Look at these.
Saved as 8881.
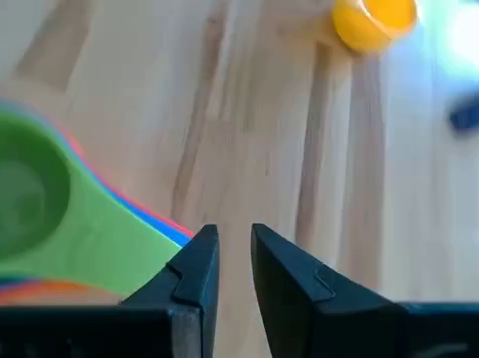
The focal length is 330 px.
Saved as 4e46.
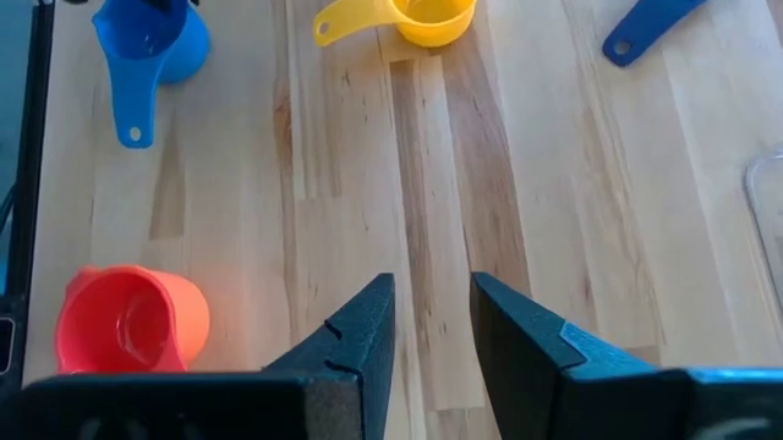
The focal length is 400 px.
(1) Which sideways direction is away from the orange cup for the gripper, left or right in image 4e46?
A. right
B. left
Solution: A
